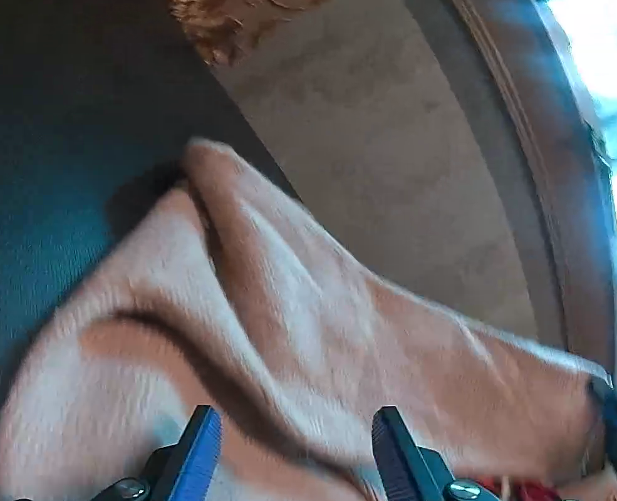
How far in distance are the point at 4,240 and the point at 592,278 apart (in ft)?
2.69

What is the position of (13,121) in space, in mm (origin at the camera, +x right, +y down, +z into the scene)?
(-141, -70, 141)

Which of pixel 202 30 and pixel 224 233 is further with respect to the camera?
pixel 202 30

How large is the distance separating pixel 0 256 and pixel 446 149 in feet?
1.68

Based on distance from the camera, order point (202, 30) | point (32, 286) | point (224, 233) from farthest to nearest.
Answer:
1. point (202, 30)
2. point (224, 233)
3. point (32, 286)

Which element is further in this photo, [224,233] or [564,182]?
[564,182]

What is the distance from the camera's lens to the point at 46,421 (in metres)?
0.10

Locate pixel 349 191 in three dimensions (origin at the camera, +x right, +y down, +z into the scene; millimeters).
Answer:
(57, -82, 536)

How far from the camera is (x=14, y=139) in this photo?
138mm

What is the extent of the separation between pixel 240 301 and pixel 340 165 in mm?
373

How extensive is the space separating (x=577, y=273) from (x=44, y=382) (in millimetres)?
771

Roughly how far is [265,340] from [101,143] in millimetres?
147

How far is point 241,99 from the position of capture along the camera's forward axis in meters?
0.48

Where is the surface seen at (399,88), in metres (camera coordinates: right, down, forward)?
(0.117, -0.212, 0.461)

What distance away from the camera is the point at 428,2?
0.40 metres

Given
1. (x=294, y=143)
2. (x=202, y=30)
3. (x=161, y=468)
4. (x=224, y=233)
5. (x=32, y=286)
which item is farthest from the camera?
(x=294, y=143)

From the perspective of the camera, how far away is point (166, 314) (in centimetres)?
15.3

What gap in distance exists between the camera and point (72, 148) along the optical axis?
6.80 inches

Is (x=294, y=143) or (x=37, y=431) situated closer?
(x=37, y=431)

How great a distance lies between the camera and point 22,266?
12.3 cm

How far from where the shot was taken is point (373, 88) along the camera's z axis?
464 millimetres

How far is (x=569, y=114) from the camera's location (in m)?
0.48

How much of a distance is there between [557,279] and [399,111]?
16.13 inches
